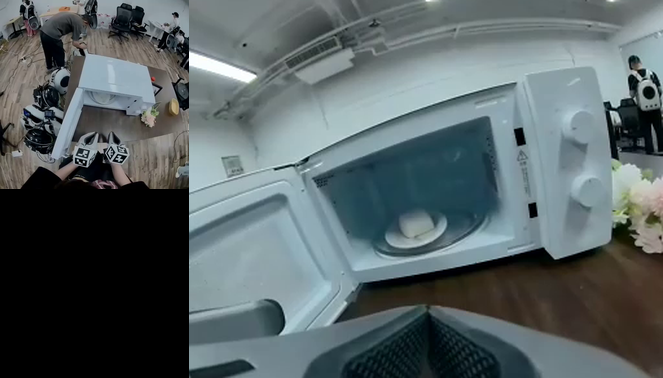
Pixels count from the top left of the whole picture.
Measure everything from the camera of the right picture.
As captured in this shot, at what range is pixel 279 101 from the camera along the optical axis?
340.7 centimetres

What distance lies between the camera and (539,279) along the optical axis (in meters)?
0.226

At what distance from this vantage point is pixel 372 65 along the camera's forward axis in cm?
330.5

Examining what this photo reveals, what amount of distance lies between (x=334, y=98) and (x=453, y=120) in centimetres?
399.1

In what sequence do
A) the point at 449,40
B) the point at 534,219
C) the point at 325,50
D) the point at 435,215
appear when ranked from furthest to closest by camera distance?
the point at 449,40, the point at 325,50, the point at 435,215, the point at 534,219

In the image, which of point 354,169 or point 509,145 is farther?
point 354,169

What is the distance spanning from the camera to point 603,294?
0.515ft

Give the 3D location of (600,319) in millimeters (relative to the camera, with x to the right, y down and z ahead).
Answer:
(182, 131, 133)

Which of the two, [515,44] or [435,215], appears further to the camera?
[515,44]

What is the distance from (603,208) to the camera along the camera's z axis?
205mm

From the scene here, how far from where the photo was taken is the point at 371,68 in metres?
3.320

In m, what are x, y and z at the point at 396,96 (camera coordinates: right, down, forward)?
(-0.523, -1.678, 3.395)

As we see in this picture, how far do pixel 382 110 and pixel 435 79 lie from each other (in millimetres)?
1087

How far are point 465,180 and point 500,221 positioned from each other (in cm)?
20.4

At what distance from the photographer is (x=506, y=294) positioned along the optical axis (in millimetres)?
222

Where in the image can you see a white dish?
[405, 240]

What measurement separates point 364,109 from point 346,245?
3638mm

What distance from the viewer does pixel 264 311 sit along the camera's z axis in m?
0.094
